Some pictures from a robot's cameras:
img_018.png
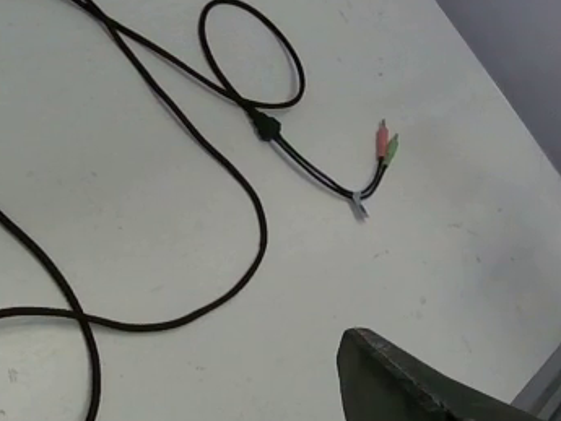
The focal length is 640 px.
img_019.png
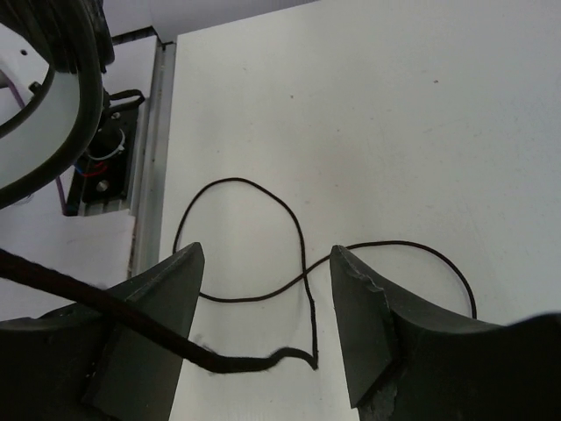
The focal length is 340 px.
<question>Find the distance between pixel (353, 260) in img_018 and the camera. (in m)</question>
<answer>0.498</answer>
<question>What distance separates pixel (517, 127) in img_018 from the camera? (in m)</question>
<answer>0.766</answer>
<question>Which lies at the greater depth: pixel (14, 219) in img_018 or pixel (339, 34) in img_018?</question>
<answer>pixel (339, 34) in img_018</answer>
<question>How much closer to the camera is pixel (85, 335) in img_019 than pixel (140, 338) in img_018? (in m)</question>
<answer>0.294</answer>
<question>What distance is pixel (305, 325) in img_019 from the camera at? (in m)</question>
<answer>0.376</answer>
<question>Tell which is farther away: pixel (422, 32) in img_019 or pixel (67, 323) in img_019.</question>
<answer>pixel (422, 32) in img_019</answer>
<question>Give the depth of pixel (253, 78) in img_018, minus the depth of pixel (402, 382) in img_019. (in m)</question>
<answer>0.461</answer>
